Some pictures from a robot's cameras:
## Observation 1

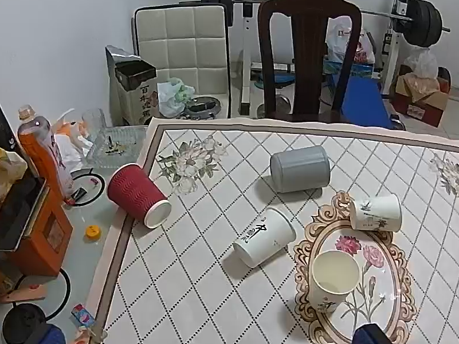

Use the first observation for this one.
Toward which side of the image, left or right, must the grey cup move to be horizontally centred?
Left

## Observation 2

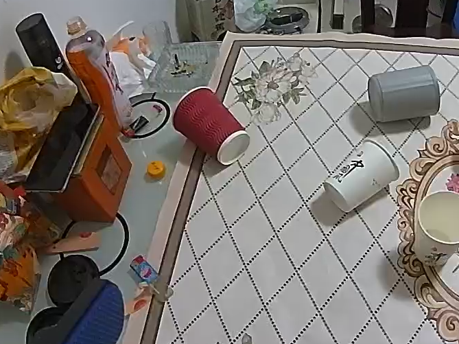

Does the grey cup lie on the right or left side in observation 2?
Right

